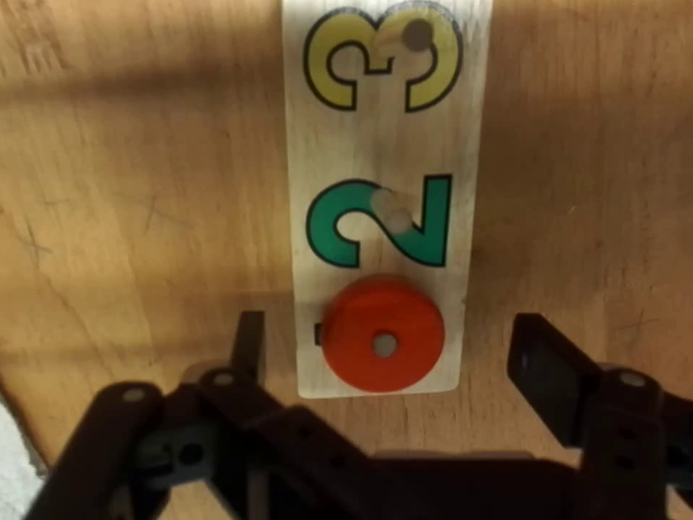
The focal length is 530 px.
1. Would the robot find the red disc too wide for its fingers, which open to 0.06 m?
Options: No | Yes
No
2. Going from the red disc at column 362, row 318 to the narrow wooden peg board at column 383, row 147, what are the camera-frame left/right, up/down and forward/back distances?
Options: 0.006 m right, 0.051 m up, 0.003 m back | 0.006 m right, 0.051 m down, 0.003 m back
0.006 m right, 0.051 m up, 0.003 m back
